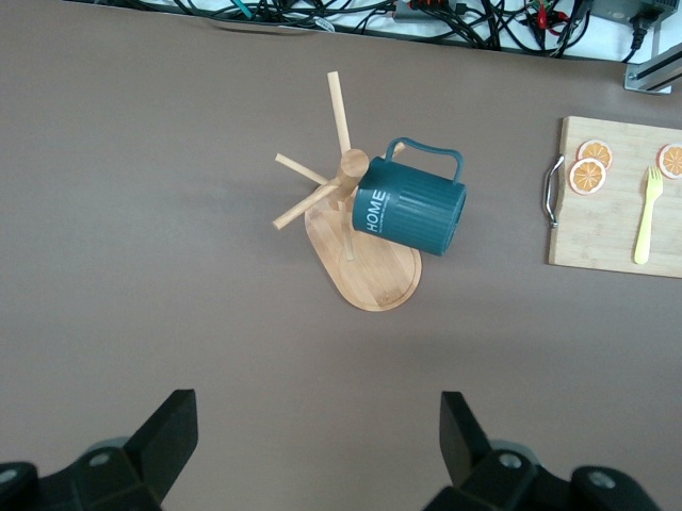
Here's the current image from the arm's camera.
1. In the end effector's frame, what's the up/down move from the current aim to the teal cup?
up 3.6 inches
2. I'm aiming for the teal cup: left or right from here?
right
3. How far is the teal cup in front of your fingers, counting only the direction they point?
9.0 inches
